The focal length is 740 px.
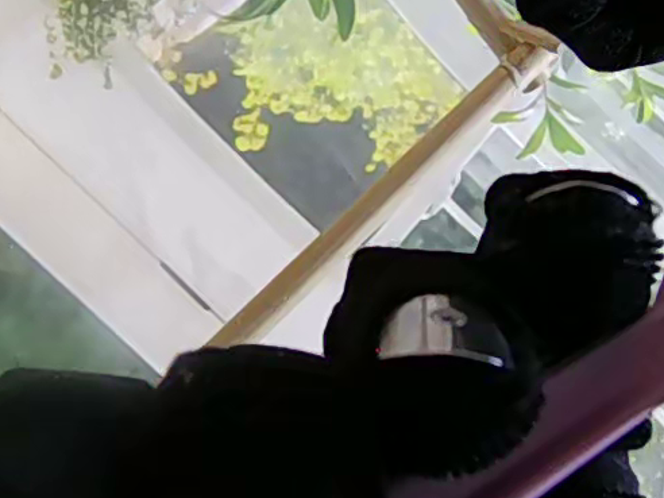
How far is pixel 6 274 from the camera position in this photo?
423mm

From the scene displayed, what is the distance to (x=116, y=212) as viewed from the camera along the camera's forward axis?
0.45 m

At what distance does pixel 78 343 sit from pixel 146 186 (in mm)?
99

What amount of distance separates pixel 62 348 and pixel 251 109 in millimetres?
185

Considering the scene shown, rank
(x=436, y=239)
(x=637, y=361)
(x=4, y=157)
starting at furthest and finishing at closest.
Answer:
(x=436, y=239) > (x=4, y=157) > (x=637, y=361)

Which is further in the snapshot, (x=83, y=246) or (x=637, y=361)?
(x=83, y=246)

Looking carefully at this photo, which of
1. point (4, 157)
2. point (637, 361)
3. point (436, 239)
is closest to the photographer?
point (637, 361)

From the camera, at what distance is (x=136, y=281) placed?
444 millimetres

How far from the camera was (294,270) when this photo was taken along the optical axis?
1.003 feet

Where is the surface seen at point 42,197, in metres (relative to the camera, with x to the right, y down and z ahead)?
(-0.164, -0.030, 0.436)

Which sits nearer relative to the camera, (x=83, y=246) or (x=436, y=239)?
(x=83, y=246)

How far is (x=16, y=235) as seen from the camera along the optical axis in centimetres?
42.8

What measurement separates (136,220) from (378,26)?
8.71 inches

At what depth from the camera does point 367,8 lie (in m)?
0.53

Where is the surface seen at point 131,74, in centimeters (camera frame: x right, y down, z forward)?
(-12.2, -10.8, 46.4)

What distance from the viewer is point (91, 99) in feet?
1.49

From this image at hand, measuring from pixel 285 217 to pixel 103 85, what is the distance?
5.35 inches

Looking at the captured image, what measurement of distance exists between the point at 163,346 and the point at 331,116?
187mm

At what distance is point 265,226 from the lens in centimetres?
47.5

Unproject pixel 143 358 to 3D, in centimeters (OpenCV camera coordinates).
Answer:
(-10.7, 6.2, 43.6)

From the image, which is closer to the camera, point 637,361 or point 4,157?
point 637,361

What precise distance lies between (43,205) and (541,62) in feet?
0.94

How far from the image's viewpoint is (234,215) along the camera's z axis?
1.542 ft
